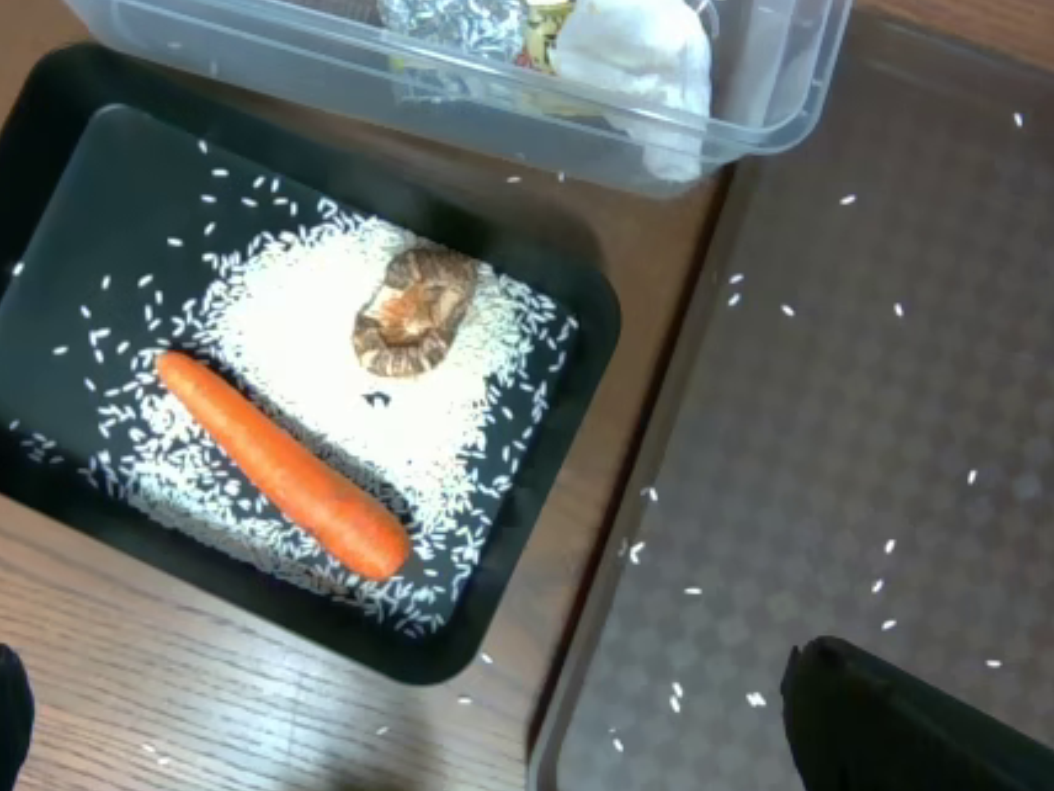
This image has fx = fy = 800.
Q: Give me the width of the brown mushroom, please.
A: about 38mm
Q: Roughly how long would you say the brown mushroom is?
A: about 61mm
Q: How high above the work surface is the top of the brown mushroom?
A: about 19mm
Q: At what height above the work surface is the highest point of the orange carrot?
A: about 25mm
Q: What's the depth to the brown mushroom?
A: about 351mm
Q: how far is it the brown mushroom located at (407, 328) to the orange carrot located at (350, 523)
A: about 87mm
